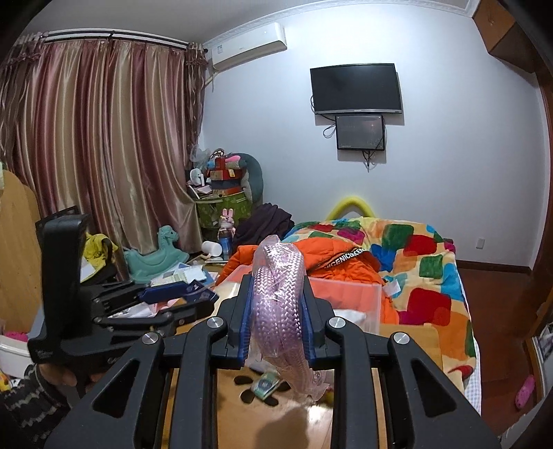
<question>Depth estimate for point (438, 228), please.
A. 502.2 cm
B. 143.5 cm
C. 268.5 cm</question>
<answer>B</answer>
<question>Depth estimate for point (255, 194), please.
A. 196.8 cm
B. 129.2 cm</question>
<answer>A</answer>
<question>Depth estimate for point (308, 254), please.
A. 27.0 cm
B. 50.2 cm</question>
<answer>B</answer>
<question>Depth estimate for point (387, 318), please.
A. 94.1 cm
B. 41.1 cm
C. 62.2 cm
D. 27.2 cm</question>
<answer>B</answer>
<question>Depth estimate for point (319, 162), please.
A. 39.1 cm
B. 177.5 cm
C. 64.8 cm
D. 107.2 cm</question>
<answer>B</answer>
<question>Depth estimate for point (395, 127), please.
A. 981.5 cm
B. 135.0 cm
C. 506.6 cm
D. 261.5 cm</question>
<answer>B</answer>
